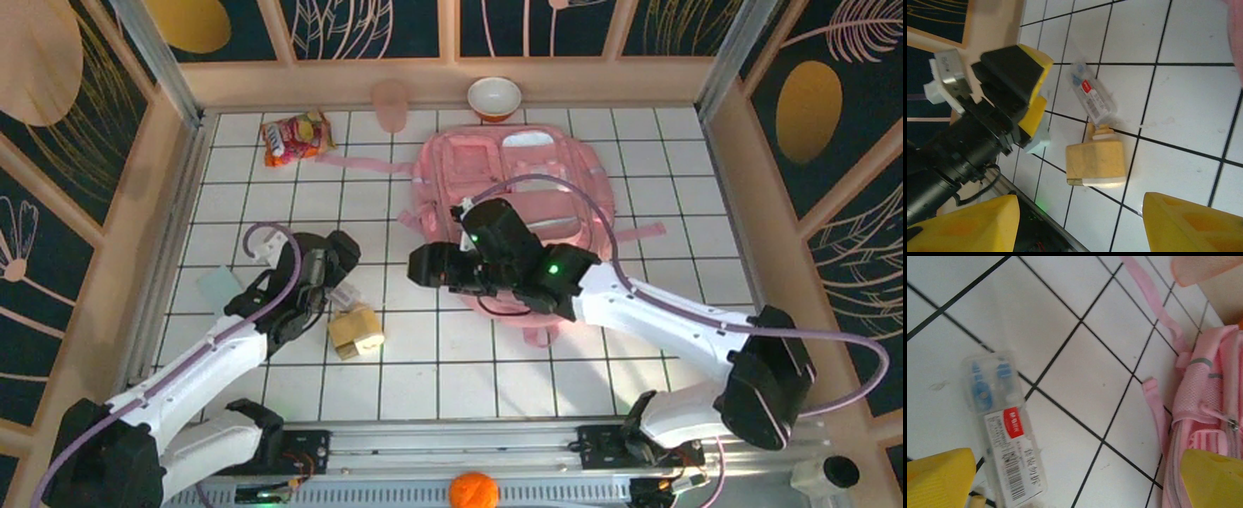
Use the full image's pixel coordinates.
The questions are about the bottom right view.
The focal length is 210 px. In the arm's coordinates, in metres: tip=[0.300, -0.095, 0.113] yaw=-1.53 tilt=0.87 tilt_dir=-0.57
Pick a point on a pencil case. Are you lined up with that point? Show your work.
Pencil case: pixel (1002, 430)
Going straight down, the gripper lands at: (1014, 445)
Gap right in the picture ≈ -0.011 m
Gap up in the picture ≈ 0.011 m
Picture right, in the arm's axes = (cos(yaw), sin(yaw)) = (cos(-1.53), sin(-1.53)) = (0.041, -0.999)
Picture up, in the arm's axes = (-sin(yaw), cos(yaw)) = (0.999, 0.041)
Move = gap right * picture right + gap up * picture up = -0.011 * (0.041, -0.999) + 0.011 * (0.999, 0.041) = (0.011, 0.011) m
New position = tip + move = (0.300, -0.095) + (0.011, 0.011) = (0.311, -0.084) m
Length of the move = sqrt(0.011^2 + 0.011^2) = 0.016 m
Lined up (within 0.02 m)? 0.016 < 0.02, so yes
